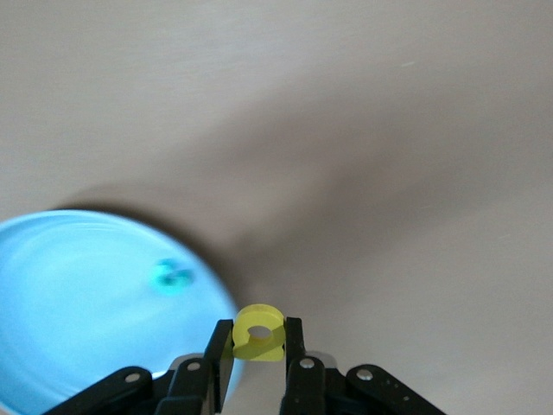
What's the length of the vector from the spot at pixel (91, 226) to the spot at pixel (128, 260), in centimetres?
Looks like 3.3 cm.
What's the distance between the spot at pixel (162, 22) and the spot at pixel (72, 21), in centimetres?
Best guess: 4.9 cm.
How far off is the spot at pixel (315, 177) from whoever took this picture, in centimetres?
I'd estimate 21.6 cm.
